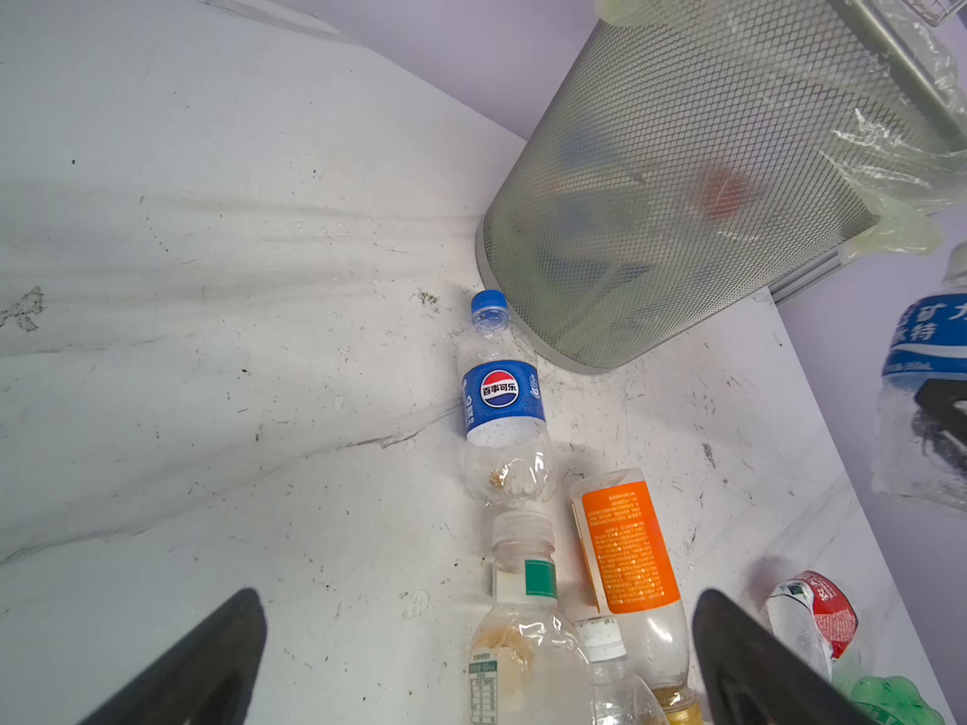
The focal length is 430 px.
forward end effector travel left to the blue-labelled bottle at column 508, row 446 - 17 centimeters
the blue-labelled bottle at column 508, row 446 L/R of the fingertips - right
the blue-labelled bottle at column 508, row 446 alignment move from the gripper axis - right: 2 centimeters, down: 8 centimeters
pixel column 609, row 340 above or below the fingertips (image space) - above
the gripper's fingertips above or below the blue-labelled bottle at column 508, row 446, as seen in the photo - below
